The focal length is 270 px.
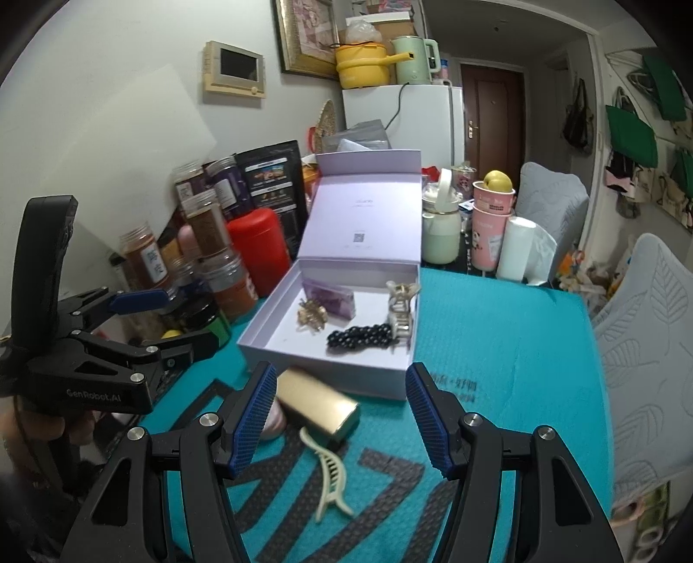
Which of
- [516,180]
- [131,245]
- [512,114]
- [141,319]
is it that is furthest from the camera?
[516,180]

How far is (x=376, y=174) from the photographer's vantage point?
20.86 inches

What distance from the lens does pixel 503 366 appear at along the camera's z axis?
0.309 m

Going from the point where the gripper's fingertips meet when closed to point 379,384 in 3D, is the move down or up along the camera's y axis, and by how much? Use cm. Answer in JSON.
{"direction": "down", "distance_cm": 6.6}

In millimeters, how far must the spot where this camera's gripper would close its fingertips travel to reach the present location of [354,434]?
186

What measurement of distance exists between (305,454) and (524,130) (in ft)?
13.297

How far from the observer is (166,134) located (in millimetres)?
355

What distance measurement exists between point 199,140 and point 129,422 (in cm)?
55.1

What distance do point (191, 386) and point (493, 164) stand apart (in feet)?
13.319

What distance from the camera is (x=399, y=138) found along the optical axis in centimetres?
95.9

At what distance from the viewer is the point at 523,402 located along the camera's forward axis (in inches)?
10.14

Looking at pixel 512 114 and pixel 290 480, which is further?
pixel 512 114

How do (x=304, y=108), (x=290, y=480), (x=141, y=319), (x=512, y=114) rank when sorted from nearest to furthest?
1. (x=290, y=480)
2. (x=141, y=319)
3. (x=304, y=108)
4. (x=512, y=114)

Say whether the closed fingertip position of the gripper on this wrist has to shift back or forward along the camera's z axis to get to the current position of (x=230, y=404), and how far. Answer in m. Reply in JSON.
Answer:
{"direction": "back", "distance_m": 0.044}

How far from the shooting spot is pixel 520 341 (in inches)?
13.14

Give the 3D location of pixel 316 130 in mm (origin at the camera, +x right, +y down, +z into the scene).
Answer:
(-69, -458, 636)

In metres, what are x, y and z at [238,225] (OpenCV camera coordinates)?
(-0.180, -0.123, 0.430)

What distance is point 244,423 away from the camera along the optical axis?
0.076 meters

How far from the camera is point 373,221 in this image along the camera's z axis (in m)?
0.481

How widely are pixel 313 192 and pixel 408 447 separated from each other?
1.660 ft

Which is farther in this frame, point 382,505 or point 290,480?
point 290,480

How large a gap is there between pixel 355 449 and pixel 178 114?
0.640 meters

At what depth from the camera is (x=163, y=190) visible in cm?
37.7

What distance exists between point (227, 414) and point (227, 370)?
32.3 cm

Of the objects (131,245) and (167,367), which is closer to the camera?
(167,367)

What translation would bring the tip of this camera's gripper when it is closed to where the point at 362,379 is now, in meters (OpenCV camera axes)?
(0.023, 0.059, 0.166)

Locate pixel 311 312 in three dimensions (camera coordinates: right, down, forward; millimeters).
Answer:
(-48, 27, 423)
